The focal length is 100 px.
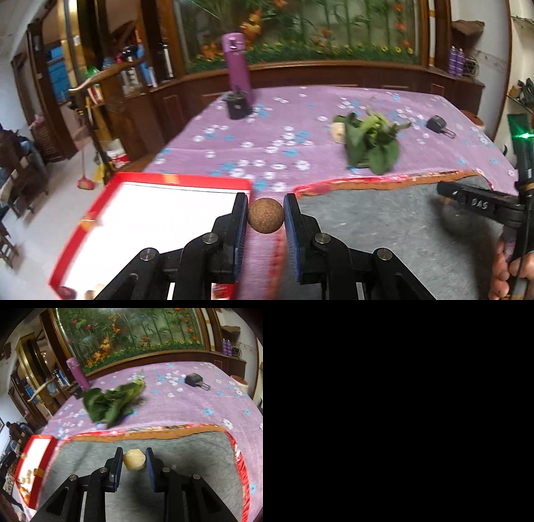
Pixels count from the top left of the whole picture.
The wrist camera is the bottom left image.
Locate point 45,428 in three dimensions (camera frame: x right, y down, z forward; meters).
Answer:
(-0.446, 0.018, 0.380)

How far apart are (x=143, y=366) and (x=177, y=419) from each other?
43.9cm

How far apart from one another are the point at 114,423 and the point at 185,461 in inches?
6.60

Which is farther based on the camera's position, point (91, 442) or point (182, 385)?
point (182, 385)

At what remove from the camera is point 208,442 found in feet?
0.41

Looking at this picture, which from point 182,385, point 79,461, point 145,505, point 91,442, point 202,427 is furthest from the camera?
point 182,385

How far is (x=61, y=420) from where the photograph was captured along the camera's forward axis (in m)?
0.37

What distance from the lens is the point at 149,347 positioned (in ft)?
3.07

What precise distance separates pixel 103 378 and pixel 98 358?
2.594ft

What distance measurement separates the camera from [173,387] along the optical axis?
0.904 ft

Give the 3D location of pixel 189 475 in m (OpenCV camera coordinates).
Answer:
(0.077, 0.068, 0.109)

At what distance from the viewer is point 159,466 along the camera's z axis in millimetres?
84

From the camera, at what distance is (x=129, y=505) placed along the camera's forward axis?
105 millimetres

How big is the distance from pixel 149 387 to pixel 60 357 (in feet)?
5.58

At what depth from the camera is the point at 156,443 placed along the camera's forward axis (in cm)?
15.8

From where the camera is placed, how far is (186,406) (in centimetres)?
20.5

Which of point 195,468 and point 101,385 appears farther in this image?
point 101,385
